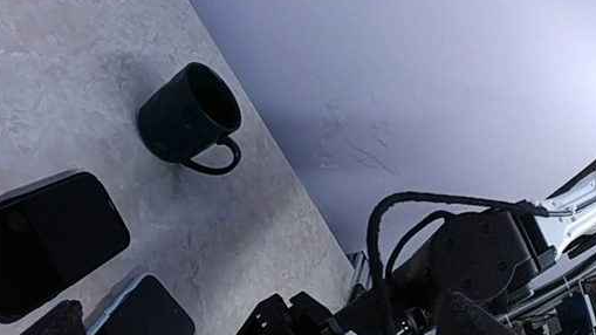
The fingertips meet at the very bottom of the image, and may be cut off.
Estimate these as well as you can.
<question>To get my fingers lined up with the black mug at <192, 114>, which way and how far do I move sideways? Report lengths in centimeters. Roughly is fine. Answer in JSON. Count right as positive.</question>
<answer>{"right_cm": -6}</answer>
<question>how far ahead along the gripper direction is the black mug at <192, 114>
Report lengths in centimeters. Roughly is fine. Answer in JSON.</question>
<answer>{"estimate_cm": 31}</answer>
